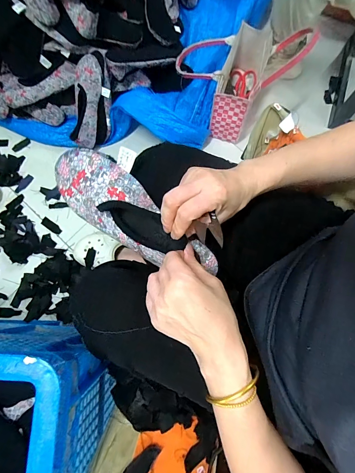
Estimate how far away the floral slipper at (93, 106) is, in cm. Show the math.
Edge pixels: (95, 51), (88, 148)
Actual size parallel to the image plane ~ 29.4 cm
Apparent size = sqrt((95 - 88)**2 + (148 - 51)**2) = 97 px
Focal length ~ 280 px
Distance from the camera = focal length * actual size / apparent size = 280 * 29.4 / 97 = 84.9 cm
